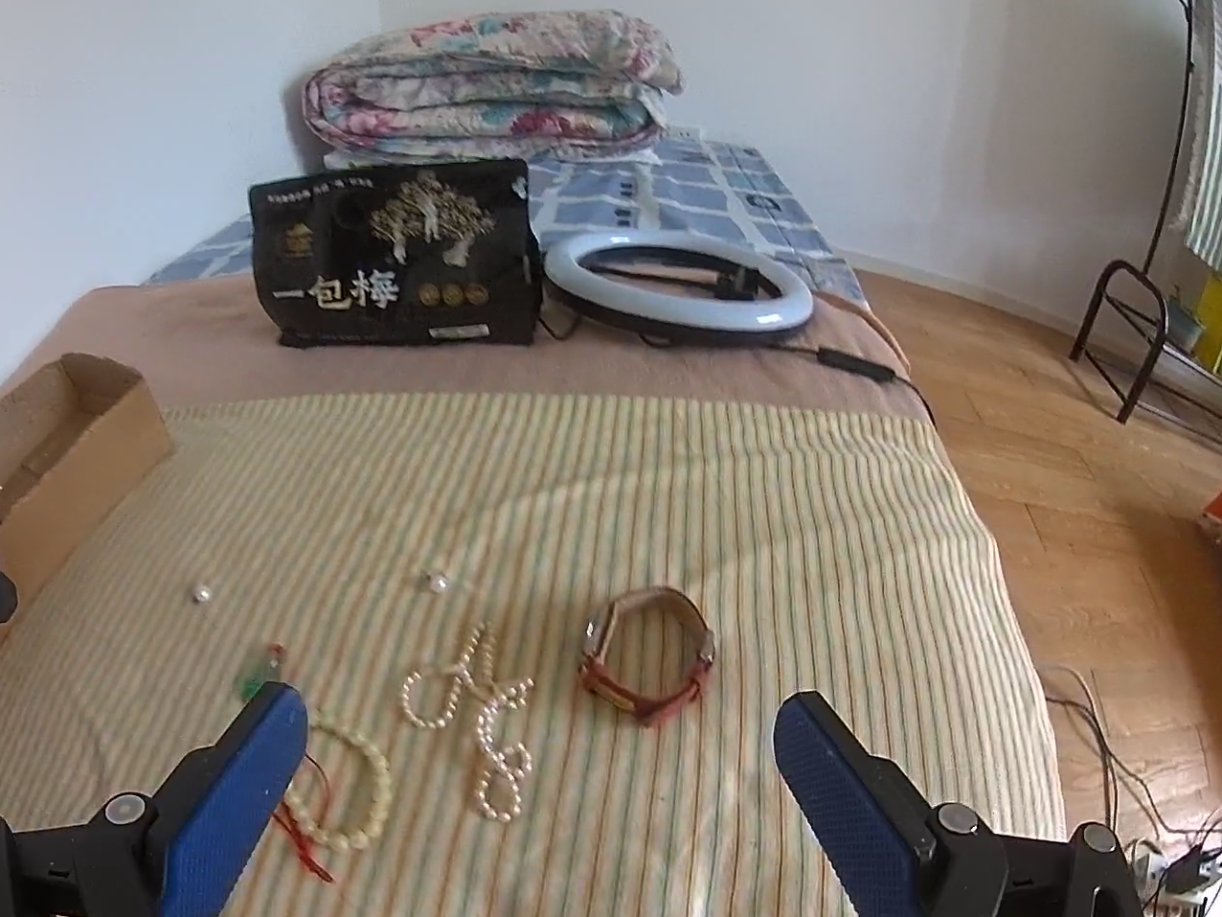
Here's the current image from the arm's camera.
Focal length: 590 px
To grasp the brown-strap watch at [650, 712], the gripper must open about 54 millimeters.
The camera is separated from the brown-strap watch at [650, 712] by 226 millimeters.
